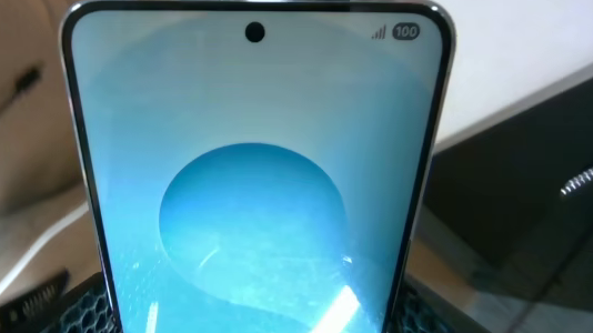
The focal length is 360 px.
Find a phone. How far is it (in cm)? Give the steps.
Location: (257, 100)
Edge pixels: (86, 180), (423, 180)
Size in the image = 423 − 86 = 337 px
Actual size ≈ 6.9 cm
Depth = focal length × actual size / size in the image = 360 × 6.9 / 337 = 7.4 cm
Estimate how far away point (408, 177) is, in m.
0.073
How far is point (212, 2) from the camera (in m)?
0.062
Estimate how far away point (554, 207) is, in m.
0.592
